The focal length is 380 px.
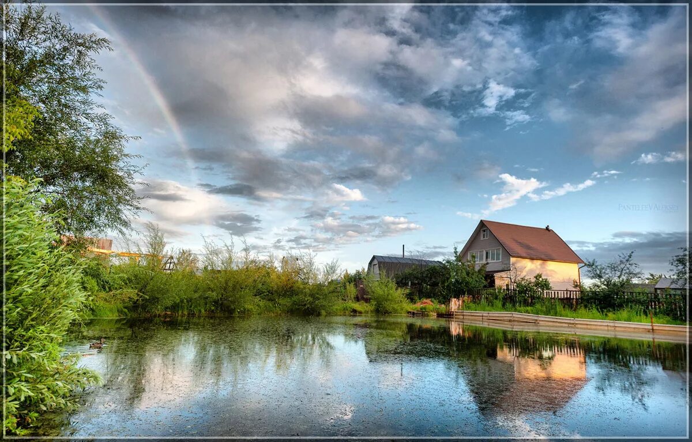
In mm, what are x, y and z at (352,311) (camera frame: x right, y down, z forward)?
(354, 5279, 21953)

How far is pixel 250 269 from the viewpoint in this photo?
18.5 meters

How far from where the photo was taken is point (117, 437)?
136 inches

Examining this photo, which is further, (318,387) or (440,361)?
(440,361)

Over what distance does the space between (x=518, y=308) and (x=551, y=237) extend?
17951 millimetres

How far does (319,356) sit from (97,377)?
4217 millimetres

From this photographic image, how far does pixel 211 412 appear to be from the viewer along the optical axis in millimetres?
4176

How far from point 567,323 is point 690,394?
35.0 ft

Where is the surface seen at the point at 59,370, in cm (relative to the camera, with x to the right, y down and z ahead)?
(-309, 161, 404)

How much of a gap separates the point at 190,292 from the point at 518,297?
15.5 meters

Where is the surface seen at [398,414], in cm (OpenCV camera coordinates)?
(60, 220, 426)

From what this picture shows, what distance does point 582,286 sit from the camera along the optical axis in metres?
16.7

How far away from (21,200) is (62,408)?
2.39 meters

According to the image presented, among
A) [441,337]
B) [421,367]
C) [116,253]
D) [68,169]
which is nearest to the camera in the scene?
[421,367]

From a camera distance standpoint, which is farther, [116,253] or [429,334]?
[116,253]

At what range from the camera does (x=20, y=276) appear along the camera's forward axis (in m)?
3.61

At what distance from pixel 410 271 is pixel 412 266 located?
12803 mm

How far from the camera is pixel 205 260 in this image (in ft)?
59.4

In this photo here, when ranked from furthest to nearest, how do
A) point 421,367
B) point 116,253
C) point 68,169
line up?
point 116,253
point 68,169
point 421,367

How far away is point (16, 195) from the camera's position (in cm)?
371

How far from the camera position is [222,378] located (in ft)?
18.8

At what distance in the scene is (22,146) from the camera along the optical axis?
8.06 meters

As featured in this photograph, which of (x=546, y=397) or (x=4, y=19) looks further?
(x=4, y=19)
